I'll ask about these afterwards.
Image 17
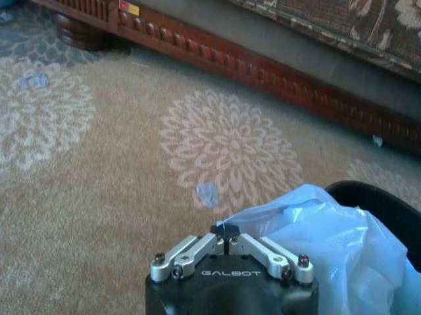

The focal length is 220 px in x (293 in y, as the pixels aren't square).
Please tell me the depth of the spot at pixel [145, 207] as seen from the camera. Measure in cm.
44.1
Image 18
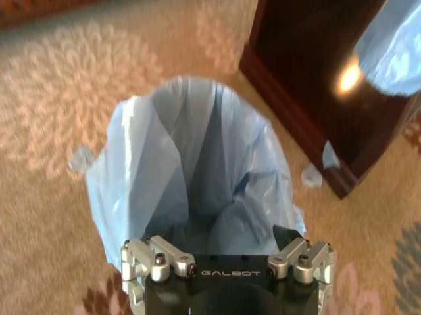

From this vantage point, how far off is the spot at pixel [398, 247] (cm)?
54.0
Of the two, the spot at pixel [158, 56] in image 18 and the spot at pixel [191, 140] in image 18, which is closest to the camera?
spot at pixel [191, 140] in image 18
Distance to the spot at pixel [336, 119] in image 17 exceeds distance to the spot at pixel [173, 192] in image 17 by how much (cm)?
28.6
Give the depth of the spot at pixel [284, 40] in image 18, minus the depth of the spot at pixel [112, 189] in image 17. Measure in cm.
13.6
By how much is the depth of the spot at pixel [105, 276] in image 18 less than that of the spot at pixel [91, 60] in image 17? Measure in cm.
24.5
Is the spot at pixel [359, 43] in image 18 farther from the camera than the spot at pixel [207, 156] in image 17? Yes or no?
no
